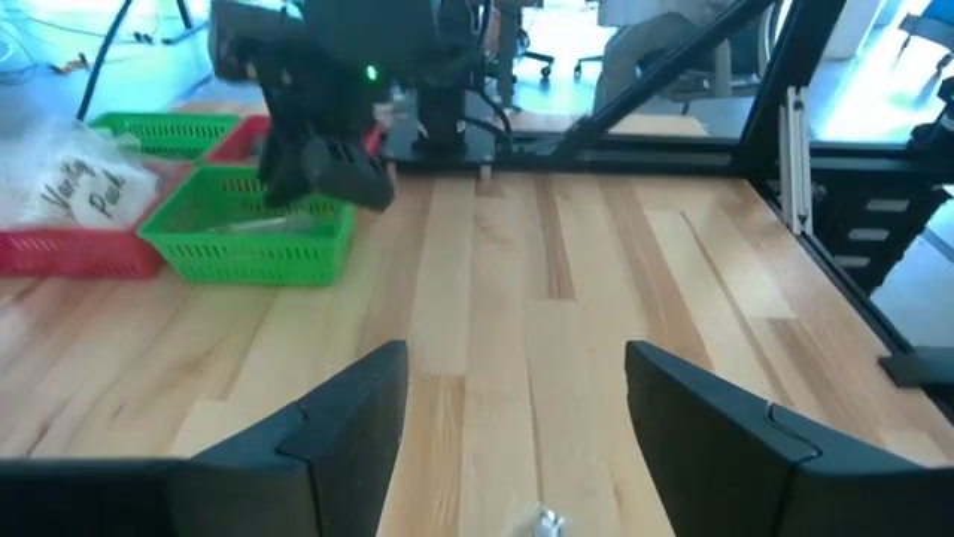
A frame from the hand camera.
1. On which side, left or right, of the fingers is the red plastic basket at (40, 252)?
Looks like left.
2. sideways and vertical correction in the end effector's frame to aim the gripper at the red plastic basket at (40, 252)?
Move 35.8cm left and 5.8cm down.
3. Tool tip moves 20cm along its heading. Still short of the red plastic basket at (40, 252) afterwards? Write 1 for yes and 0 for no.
1
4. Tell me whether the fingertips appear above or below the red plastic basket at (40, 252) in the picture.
The fingertips appear below the red plastic basket at (40, 252) in the picture.
